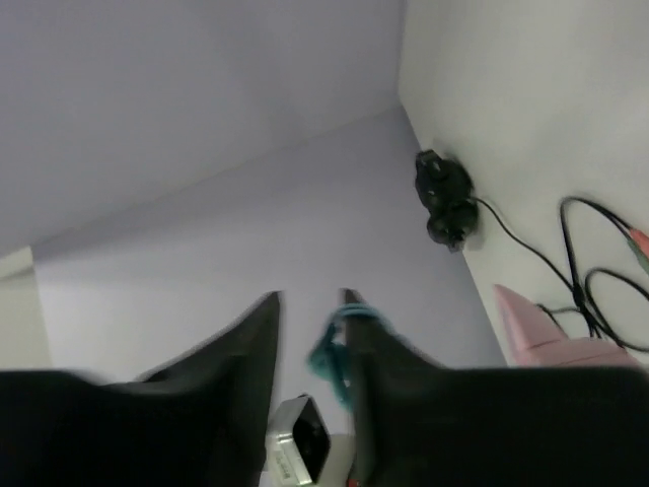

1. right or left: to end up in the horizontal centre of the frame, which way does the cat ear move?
left
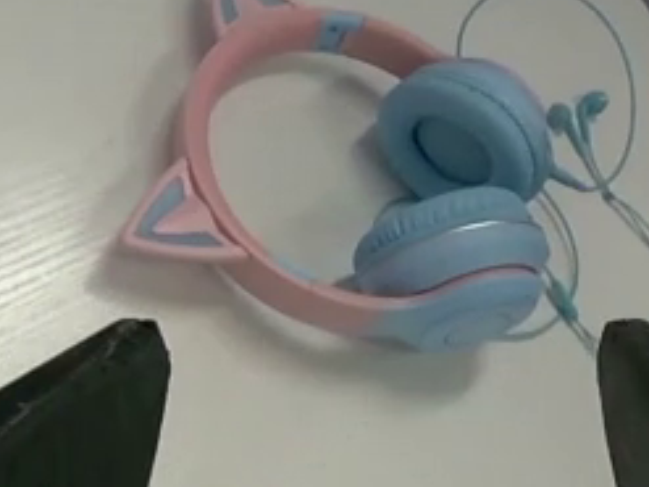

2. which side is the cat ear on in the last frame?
left
